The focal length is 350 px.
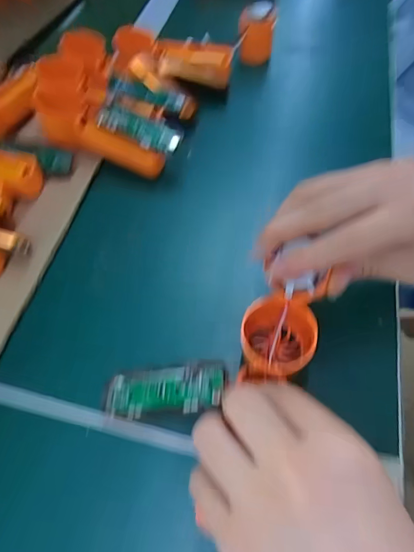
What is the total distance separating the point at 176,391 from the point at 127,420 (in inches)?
1.47

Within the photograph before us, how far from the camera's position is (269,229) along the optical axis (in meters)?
0.203

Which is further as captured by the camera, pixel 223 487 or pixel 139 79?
pixel 139 79

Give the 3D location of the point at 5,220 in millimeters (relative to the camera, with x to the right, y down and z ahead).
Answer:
(-166, -46, 289)

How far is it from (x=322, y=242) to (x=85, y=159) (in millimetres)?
241

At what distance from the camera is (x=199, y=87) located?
1.226 feet

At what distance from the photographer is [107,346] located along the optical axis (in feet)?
1.093

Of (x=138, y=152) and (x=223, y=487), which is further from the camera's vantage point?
(x=138, y=152)

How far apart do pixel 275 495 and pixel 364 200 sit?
143mm

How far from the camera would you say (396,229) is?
0.173 meters

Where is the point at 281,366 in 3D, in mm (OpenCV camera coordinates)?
(43, 52, 204)

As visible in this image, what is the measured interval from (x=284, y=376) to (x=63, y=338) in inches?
7.92

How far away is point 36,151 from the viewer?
0.326 meters

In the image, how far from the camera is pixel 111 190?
1.083 feet

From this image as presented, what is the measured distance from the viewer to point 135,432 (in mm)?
225

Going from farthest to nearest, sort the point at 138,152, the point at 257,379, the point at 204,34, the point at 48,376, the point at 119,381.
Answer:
the point at 204,34 > the point at 138,152 > the point at 48,376 > the point at 119,381 > the point at 257,379

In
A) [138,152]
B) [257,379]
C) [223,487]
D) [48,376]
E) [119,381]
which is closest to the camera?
[223,487]

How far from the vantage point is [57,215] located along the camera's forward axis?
0.312m

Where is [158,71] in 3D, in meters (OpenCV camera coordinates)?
(-0.051, -0.212, 0.363)

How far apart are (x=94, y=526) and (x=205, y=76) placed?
29.09 inches

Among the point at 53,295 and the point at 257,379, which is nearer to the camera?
the point at 257,379

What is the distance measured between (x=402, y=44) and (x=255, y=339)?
0.578 meters

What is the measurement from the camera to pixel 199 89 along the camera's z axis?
1.229ft
